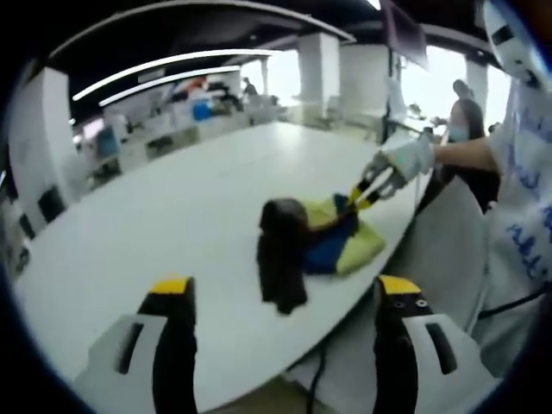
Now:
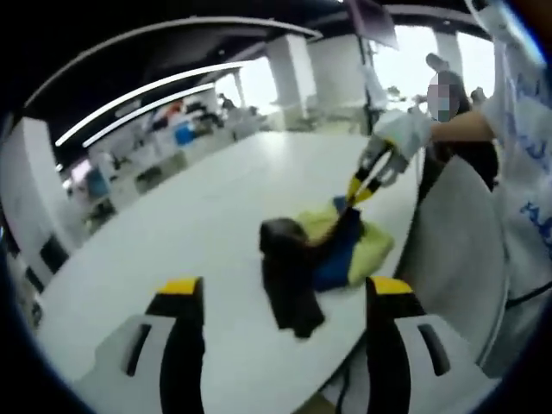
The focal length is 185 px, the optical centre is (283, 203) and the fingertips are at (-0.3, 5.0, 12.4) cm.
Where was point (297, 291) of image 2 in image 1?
[287, 270]
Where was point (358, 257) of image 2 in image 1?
[349, 250]
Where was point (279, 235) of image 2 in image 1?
[287, 213]
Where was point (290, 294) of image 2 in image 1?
[280, 272]
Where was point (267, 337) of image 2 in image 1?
[252, 309]
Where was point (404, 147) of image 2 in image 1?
[405, 170]
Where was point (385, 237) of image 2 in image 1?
[377, 238]
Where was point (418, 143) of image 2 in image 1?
[420, 169]
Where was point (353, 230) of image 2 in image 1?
[348, 226]
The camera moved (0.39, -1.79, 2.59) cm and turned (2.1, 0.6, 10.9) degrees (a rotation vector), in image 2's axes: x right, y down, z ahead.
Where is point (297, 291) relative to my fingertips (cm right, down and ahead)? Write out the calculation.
Same point in image 1: (287, 270)
Lens distortion: too large to triangulate
Estimated depth ≈ 25.4 cm
Right of the camera ≈ 2.0 cm
Down from the camera ≈ 13.1 cm
Offset = (right, down, depth) - fingertips = (2.0, 13.1, 25.4) - (-0.3, 5.0, 12.4) = (2.3, 8.1, 13.0) cm
Between the fingers? no
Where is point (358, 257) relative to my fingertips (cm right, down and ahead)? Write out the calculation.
Same point in image 1: (349, 250)
Lens distortion: too large to triangulate
Estimated depth ≈ 27.8 cm
Right of the camera ≈ 12.4 cm
Down from the camera ≈ 8.9 cm
Offset = (right, down, depth) - fingertips = (12.4, 8.9, 27.8) - (-0.3, 5.0, 12.4) = (12.7, 3.9, 15.4) cm
Between the fingers? no
